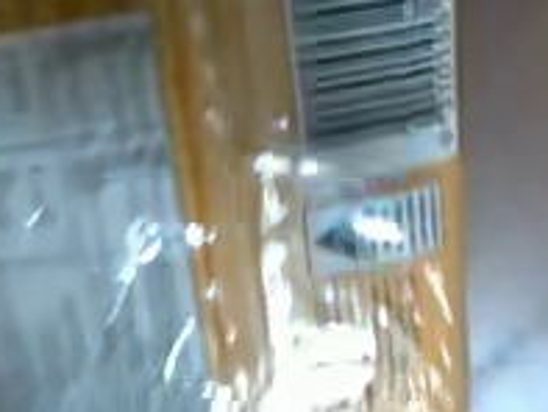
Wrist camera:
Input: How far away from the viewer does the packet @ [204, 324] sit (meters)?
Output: approx. 0.135 m
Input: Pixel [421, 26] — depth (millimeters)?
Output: approx. 132 mm
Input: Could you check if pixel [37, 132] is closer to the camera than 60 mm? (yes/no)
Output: no
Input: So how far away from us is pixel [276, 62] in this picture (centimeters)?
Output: approx. 12.7 cm
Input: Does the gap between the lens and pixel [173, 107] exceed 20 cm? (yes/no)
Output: no
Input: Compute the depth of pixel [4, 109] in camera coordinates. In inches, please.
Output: approx. 4.9 in
